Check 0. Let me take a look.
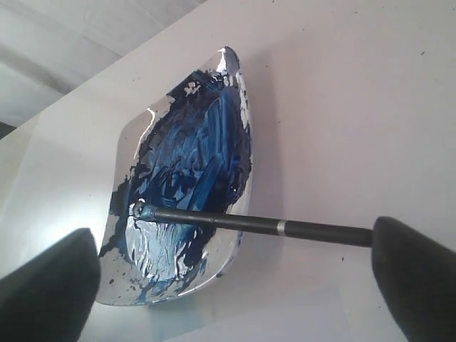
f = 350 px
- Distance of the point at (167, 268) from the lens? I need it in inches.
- 12.8 inches.
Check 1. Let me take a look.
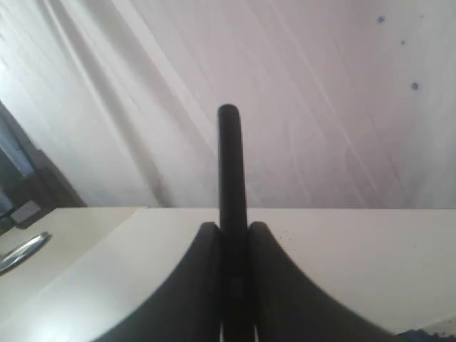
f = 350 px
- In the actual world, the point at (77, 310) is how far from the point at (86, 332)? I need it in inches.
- 4.6 inches.
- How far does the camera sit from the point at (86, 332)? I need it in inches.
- 25.8 inches.
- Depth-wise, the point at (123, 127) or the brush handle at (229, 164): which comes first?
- The brush handle at (229, 164).
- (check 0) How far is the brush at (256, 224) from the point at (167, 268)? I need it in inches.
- 5.7 inches.
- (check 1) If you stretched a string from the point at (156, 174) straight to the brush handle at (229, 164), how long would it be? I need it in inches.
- 44.2 inches.
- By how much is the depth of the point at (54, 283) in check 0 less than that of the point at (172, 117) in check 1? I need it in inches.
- 33.0 inches.
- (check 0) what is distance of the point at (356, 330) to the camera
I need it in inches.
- 7.6 inches.
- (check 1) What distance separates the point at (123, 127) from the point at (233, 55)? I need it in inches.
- 24.8 inches.
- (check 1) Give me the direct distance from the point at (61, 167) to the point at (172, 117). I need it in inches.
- 52.8 inches.
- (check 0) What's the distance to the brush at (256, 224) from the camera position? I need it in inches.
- 8.5 inches.
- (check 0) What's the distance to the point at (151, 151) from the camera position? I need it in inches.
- 17.0 inches.
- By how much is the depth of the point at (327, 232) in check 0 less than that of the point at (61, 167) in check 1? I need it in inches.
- 72.1 inches.
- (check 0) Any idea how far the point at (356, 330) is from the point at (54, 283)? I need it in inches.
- 6.5 inches.
